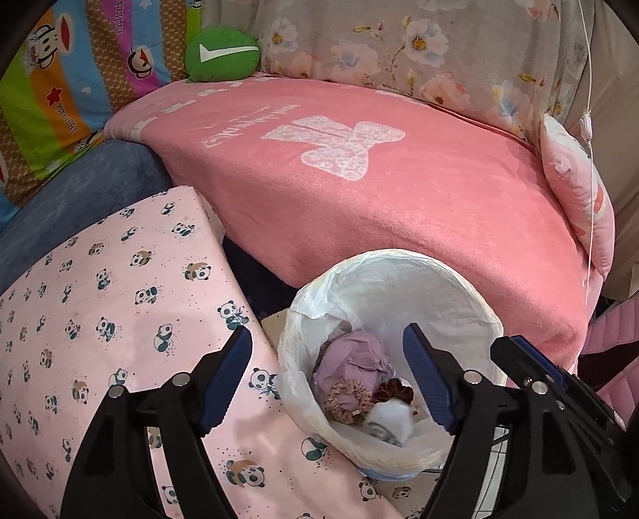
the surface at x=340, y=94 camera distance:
26.3 inches.
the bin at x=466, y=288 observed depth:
10.8 inches.
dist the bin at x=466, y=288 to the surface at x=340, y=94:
27.2 inches.
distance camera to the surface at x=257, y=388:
8.0 inches.
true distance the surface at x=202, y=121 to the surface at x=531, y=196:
30.1 inches.
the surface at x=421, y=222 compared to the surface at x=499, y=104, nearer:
The surface at x=421, y=222.
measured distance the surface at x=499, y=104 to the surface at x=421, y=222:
27.0 inches.
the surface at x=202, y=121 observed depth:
19.3 inches.
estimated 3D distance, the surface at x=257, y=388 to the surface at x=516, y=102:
38.8 inches.
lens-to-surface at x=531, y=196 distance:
15.2 inches.
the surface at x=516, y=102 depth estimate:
19.9 inches.
